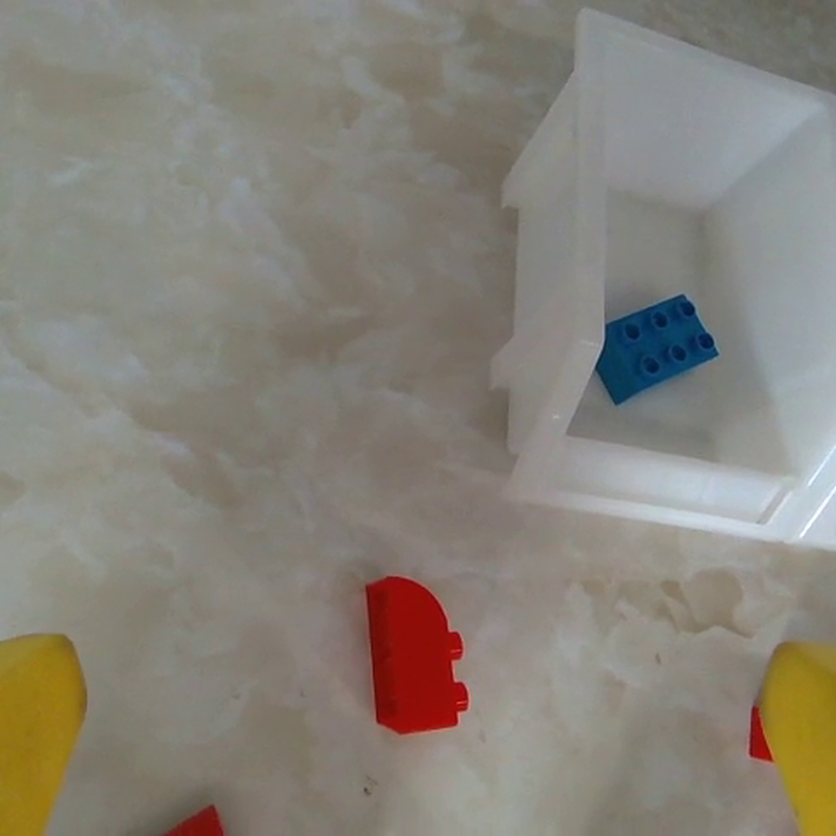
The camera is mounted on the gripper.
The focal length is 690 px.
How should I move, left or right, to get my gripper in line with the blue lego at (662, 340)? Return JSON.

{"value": "right"}

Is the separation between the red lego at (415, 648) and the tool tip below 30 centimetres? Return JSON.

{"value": true}

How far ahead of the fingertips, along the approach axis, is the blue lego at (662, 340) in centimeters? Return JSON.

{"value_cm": 20.9}

